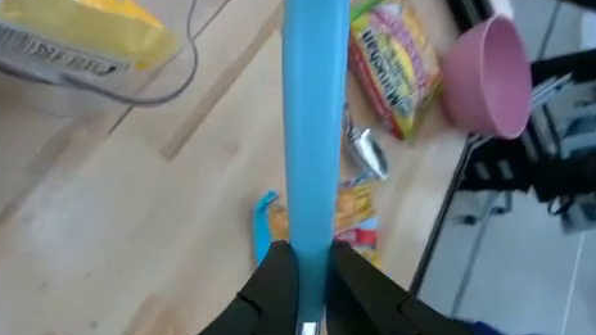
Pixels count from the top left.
[INFO] the blue handle seen at (306, 249) depth value: 10.1 centimeters.
[INFO] the spot at (577, 256) camera depth: 376.6 centimeters.
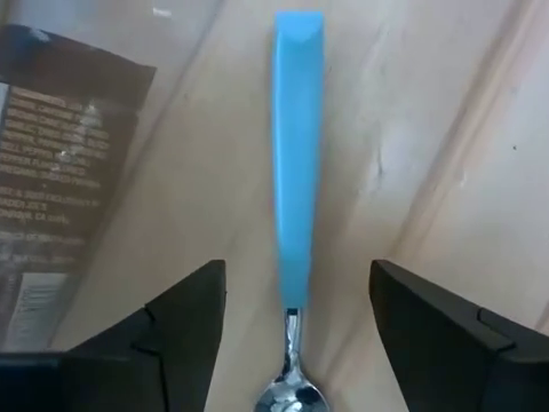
[INFO] the spot at (102, 36) depth value: 10.4 centimeters.
[INFO] the spot at (368, 152) camera depth: 11.0 centimeters.
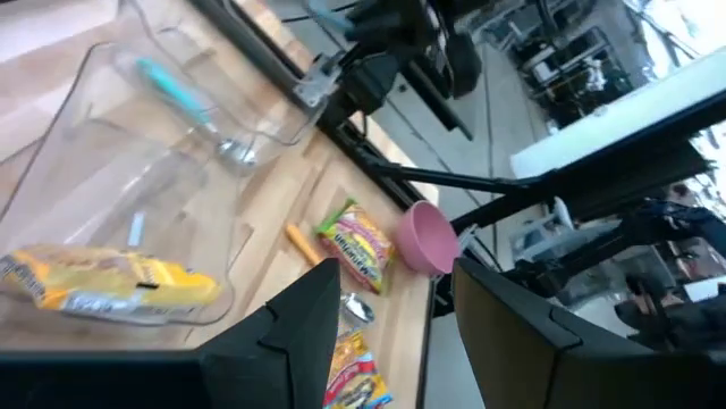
[INFO] the packet seen at (108, 280) depth value: 25.0 centimeters.
[INFO] the spot at (518, 163) camera depth: 433.9 centimeters.
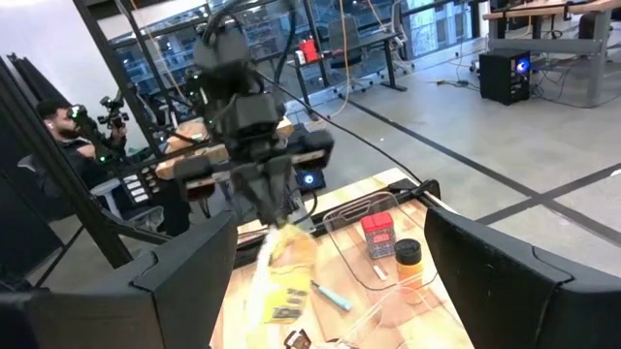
[INFO] the packet seen at (282, 264) depth value: 30.5 centimeters.
[INFO] the spot at (133, 177) camera depth: 177.4 centimeters.
